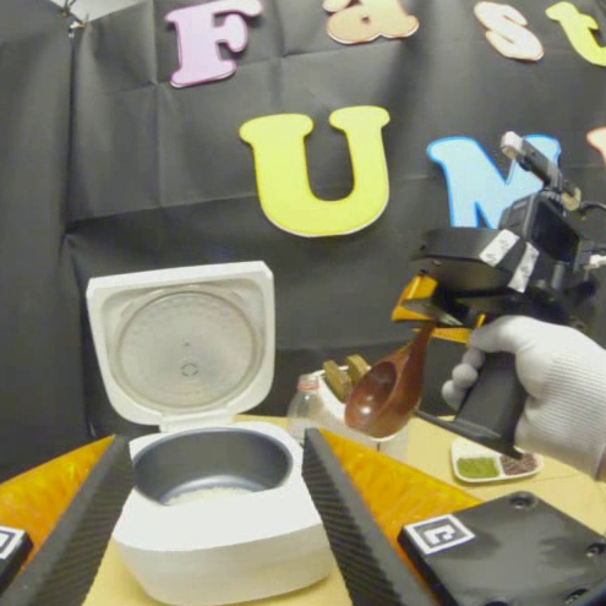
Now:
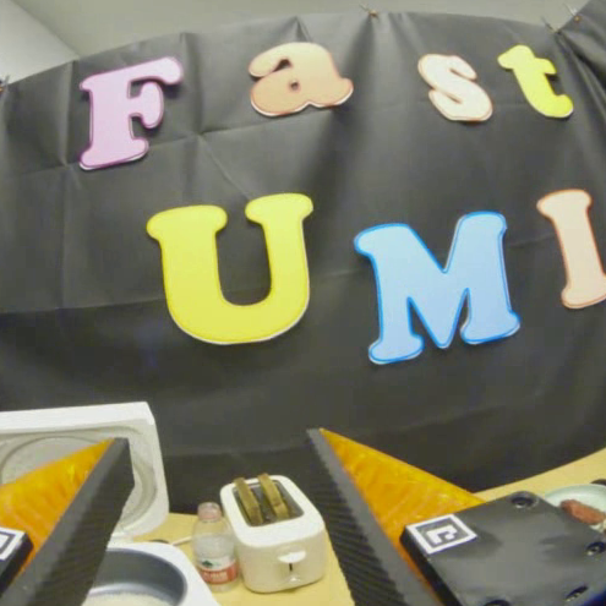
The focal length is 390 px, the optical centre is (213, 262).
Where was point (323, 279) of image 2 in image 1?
[401, 182]
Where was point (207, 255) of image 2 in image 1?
[296, 156]
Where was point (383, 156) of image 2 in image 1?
[449, 80]
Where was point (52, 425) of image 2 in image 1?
[185, 274]
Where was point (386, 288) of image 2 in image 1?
[456, 192]
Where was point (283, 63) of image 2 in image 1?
[353, 1]
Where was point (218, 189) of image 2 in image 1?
[304, 101]
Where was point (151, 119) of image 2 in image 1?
[236, 44]
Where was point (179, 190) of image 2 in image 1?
[267, 103]
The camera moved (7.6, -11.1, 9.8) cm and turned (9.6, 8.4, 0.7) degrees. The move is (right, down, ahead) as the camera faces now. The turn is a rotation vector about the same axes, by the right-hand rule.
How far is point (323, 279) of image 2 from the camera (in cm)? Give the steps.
In image 1: (401, 182)
Lens distortion: too large to triangulate
Depth ~ 79.2 cm
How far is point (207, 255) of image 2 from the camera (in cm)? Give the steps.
In image 1: (296, 156)
Lens distortion: too large to triangulate
Depth ~ 84.4 cm
